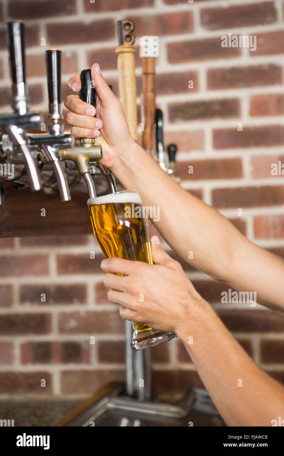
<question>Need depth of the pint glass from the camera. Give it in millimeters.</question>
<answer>Approx. 816mm</answer>
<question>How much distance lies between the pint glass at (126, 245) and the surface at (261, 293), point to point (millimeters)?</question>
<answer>Approx. 369mm</answer>
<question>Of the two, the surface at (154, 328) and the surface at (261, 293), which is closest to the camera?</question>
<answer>The surface at (154, 328)</answer>
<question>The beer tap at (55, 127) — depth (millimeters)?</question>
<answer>Approx. 765mm</answer>
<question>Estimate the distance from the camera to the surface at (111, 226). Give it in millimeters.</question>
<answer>Approx. 803mm</answer>
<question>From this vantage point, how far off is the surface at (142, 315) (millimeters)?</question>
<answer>Approx. 819mm</answer>
